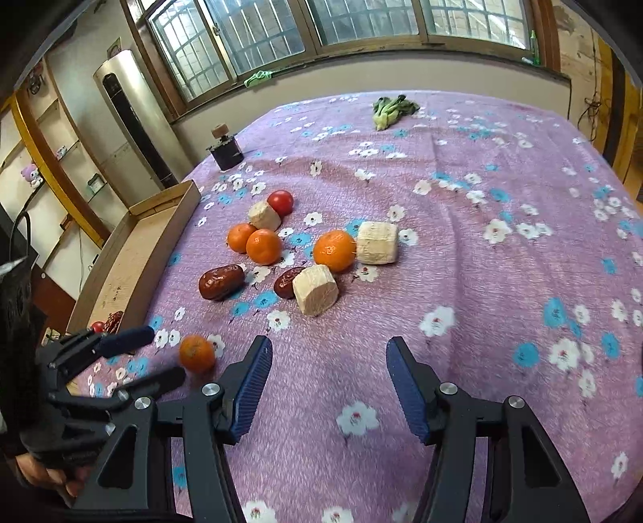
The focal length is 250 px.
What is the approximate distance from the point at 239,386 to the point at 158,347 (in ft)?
0.672

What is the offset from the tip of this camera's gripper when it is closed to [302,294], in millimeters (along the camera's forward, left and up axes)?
(47, 19, 24)

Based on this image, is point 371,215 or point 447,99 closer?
point 371,215

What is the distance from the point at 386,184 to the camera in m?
0.246

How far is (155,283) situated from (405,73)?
1.327 meters

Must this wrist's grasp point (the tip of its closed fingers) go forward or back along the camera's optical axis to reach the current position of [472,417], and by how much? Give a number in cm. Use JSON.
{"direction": "back", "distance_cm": 7.1}

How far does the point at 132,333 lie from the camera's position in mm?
155

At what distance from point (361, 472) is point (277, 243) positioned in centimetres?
19.8

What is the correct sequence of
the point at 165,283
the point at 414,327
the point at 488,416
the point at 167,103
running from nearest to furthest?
the point at 488,416
the point at 414,327
the point at 165,283
the point at 167,103

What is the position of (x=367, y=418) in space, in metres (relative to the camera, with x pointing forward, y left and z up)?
(0.136, -0.024, -0.088)

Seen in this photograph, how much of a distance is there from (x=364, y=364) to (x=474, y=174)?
0.827 feet

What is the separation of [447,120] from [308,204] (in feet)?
1.070

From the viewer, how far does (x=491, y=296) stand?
0.159m

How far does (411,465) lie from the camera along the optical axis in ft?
0.361

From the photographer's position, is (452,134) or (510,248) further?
(452,134)

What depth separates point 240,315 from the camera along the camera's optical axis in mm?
209

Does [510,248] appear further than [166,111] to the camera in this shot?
No

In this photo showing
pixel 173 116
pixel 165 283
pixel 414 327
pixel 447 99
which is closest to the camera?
pixel 414 327

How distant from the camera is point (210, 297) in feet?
0.712

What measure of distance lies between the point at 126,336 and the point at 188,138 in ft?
7.306

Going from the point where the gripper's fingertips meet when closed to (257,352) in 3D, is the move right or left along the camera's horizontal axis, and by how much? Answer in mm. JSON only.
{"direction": "left", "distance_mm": 32}

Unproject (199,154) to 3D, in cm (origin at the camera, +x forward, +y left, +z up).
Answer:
(178.6, 113.5, 108.5)

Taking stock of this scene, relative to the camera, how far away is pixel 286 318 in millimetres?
196

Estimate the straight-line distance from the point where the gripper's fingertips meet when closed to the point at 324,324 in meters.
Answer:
0.055

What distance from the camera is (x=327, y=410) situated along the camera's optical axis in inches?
5.72

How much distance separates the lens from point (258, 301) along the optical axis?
214 mm

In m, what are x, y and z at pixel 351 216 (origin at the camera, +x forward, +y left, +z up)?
(0.244, -0.024, 0.061)
